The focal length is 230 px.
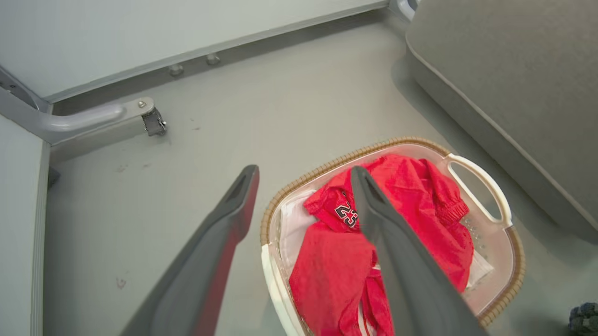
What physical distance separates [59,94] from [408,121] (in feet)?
2.673

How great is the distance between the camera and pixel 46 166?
401 mm

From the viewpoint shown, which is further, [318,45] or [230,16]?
[318,45]

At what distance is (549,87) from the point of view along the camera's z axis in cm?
30.9

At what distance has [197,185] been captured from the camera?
1.532ft

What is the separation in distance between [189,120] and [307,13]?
0.419 m

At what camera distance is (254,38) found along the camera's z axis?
60.1 centimetres

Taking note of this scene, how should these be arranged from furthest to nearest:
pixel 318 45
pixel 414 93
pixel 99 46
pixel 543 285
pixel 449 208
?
pixel 318 45 → pixel 414 93 → pixel 99 46 → pixel 543 285 → pixel 449 208

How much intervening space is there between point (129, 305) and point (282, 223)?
308 mm

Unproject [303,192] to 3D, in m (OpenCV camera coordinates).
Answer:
(0.006, 0.046, 0.318)

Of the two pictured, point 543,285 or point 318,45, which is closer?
point 543,285

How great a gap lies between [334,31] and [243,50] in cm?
29.7

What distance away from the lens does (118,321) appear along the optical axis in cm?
34.8

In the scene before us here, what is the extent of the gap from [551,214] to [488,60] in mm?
310

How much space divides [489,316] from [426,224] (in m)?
0.112

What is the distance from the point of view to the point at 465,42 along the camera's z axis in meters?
0.393

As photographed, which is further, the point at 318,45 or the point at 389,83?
the point at 318,45

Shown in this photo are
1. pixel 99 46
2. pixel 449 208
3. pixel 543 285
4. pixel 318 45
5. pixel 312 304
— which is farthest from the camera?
pixel 318 45

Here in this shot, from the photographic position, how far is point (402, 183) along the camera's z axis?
31.9 centimetres

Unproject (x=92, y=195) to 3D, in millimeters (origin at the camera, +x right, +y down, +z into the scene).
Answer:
(-427, 75, 453)

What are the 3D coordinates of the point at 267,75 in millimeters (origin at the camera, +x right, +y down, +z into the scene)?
(-88, -233, 628)

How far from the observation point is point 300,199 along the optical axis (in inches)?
12.64

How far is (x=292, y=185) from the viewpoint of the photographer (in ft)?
0.990
